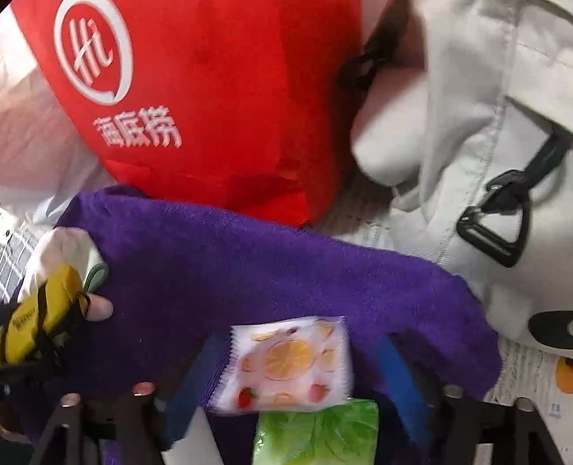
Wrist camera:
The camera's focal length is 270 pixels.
### How much further away from here is the point at (125, 205) than the point at (265, 196) in inches?
1.4 inches farther.

### Distance between the point at (82, 225) and the point at (125, 205) please
Report lengths in inches.
Just about 3.1 inches.

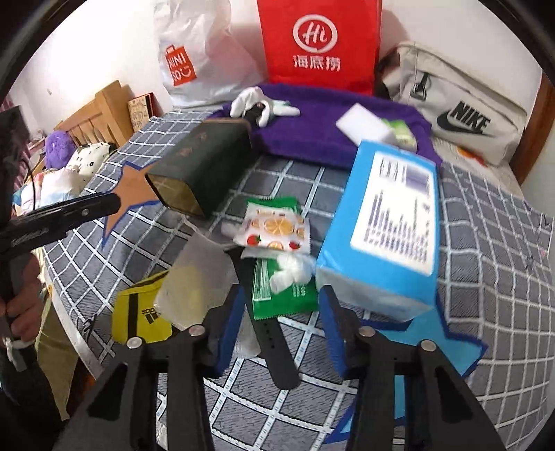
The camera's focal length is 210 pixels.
### Distance between the point at (185, 280) and the point at (138, 222) please
Report lengths in inches.
Just about 6.2 inches.

